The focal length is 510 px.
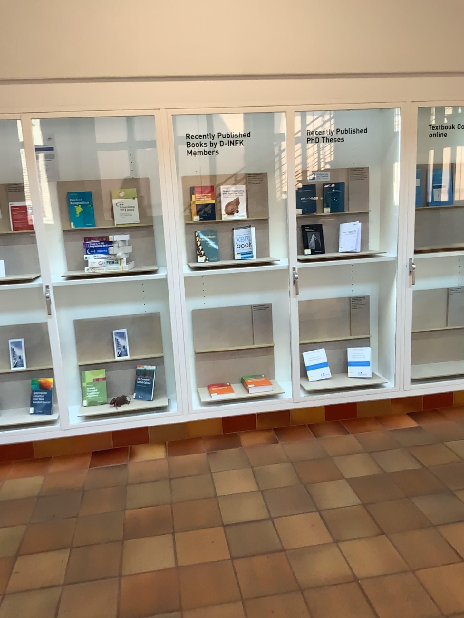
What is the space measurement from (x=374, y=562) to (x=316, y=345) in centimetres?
186

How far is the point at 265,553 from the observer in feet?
7.73

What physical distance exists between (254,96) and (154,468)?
7.78ft

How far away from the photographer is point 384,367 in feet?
13.0

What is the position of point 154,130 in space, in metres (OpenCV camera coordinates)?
(-0.46, -1.05, 3.13)

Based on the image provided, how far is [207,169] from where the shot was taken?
11.8ft

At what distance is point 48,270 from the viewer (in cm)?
348

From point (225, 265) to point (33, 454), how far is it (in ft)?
5.78

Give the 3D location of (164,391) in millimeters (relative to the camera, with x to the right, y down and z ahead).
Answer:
(-479, 639, 3693)

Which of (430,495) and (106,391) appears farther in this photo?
(106,391)

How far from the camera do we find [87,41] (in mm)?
2936

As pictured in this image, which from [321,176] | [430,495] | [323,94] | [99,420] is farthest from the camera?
[321,176]

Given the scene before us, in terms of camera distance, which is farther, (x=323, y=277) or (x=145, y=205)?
(x=323, y=277)

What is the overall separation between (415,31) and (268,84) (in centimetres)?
100

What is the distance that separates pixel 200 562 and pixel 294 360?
5.87 feet

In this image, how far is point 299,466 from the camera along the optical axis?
3.09 m

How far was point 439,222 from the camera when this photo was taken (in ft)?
12.9

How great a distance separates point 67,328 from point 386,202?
7.86ft

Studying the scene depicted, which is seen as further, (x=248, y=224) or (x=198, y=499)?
(x=248, y=224)

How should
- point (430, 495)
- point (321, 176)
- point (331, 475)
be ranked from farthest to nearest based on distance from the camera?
point (321, 176) > point (331, 475) > point (430, 495)

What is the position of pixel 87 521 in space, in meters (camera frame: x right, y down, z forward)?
(-0.75, 1.14, 2.67)

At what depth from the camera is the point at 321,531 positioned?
249cm

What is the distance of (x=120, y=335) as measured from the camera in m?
3.70
